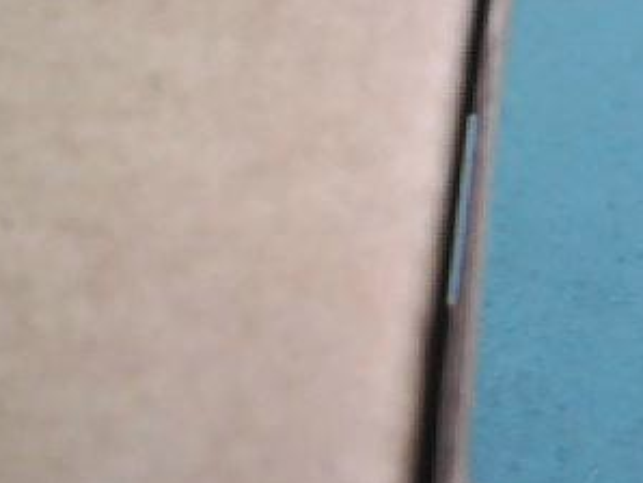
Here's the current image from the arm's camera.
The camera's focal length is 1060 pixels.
Input: Please tell me whether point (531, 130) or point (575, 458) is farther from the camera.
A: point (531, 130)
B: point (575, 458)
Output: A
Input: Tell me the distance from the camera to point (527, 376).
A: 7.9 centimetres
B: 28.1 centimetres
C: 14.9 centimetres
Output: B
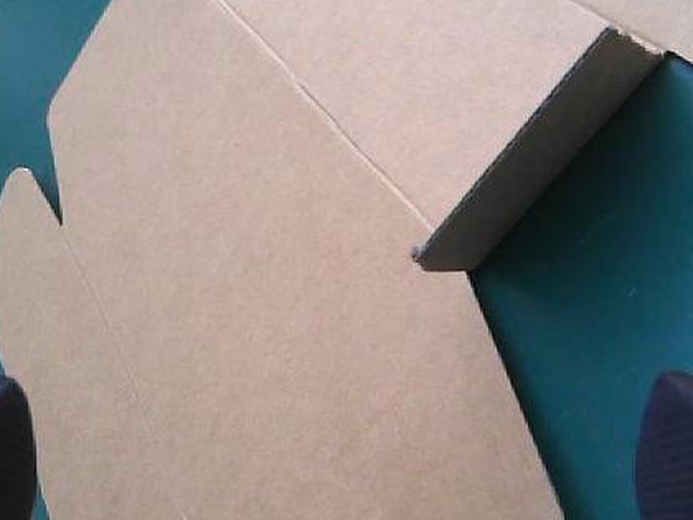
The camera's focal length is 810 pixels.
Input: Please tell me whether point (109, 517) or the flat sheet at (292, 357) is farther from the camera.
A: the flat sheet at (292, 357)
B: point (109, 517)
Output: B
Input: Tell me the distance from the camera to point (263, 179).
A: 77.3 centimetres
B: 40.3 centimetres
Output: B
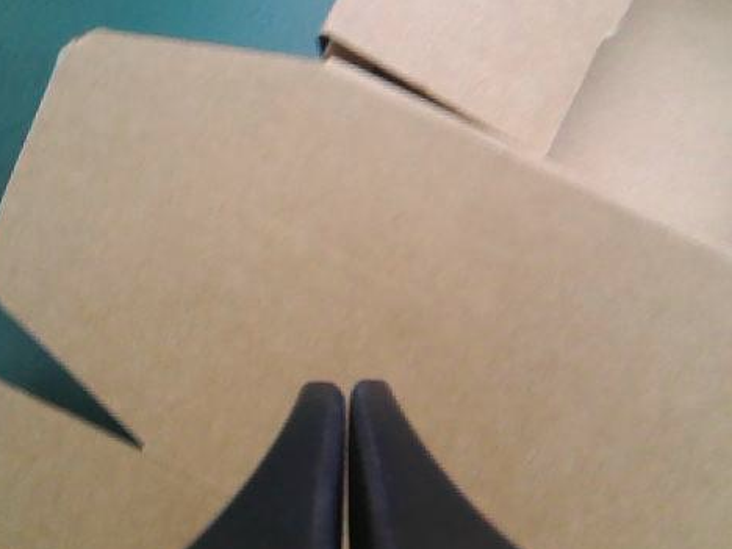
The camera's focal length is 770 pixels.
Input: Please tell me whether point (690, 82) or point (405, 513) is farther from the camera.
A: point (405, 513)
B: point (690, 82)
Output: B
Input: Tell me the distance from the camera to point (255, 523).
A: 8.1 centimetres
B: 3.6 centimetres
C: 5.4 centimetres
Output: A
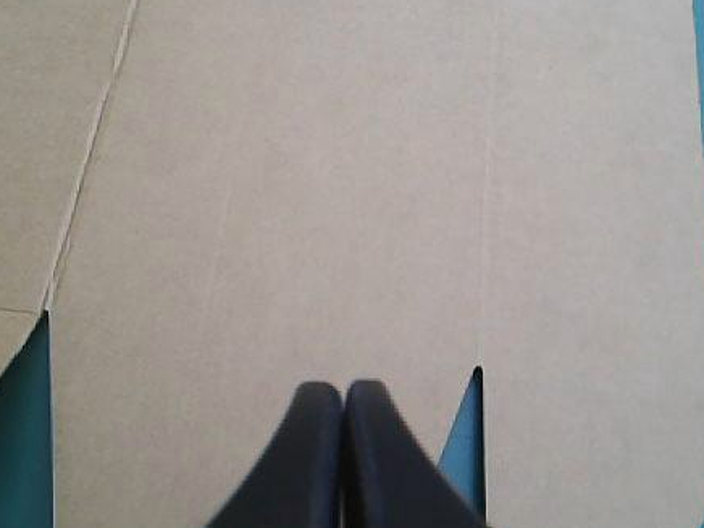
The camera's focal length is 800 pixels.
Input: Please tell me whether point (276, 440) or the lid at (380, 123) is farther from the camera.
A: the lid at (380, 123)
B: point (276, 440)
Output: A
Input: Tell me the distance from the camera to point (664, 511).
A: 32.3 centimetres
B: 17.3 centimetres
C: 60.3 centimetres
D: 9.2 centimetres
Output: A
